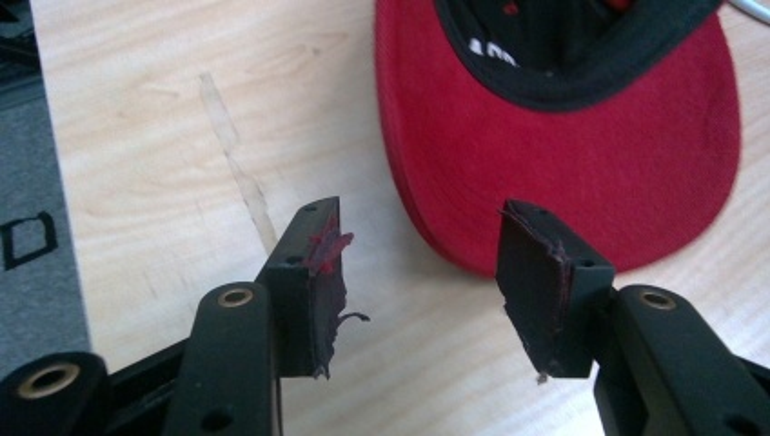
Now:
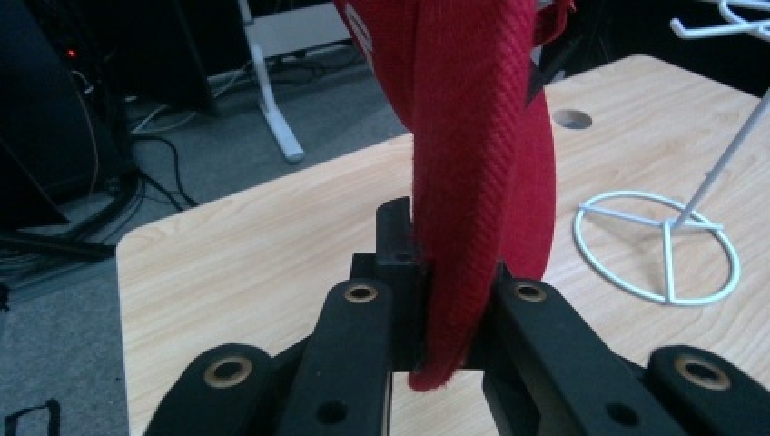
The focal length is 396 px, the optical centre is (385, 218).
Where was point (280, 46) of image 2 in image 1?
out of view
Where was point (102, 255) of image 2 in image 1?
hidden
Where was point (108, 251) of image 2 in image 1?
hidden
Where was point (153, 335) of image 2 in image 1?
[83, 51]
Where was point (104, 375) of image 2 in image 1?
hidden
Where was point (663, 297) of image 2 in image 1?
out of view
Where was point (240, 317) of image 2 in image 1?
[207, 33]
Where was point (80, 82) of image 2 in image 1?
out of view
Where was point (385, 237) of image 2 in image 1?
on the gripper
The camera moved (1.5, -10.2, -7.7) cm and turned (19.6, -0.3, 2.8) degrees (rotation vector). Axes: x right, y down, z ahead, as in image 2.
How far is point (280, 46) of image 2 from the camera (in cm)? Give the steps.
In image 1: out of view, so can't triangulate
Estimated depth ~ 154.5 cm
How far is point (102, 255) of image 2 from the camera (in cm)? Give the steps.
In image 1: hidden, so can't triangulate
Estimated depth ~ 114.4 cm
